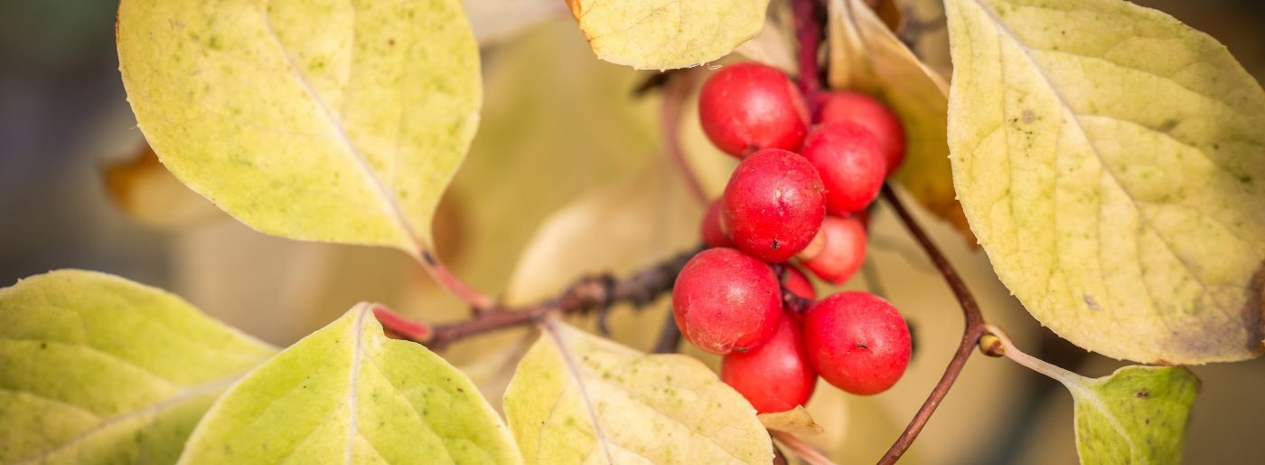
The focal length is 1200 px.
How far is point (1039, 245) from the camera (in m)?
0.082
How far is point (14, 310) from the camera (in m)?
0.087
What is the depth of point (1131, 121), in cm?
8.2
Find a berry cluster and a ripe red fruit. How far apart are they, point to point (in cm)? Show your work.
Berry cluster: pixel (787, 225), depth ≈ 7.9 cm
Ripe red fruit: pixel (773, 204), depth ≈ 7.8 cm
Offset in the image plane ≈ 0.2 cm
Depth offset = 7.9 − 7.8 = 0.1 cm
Distance = √(offset in the image plane² + depth offset²) = √(0.2² + 0.1²) = 0.2 cm
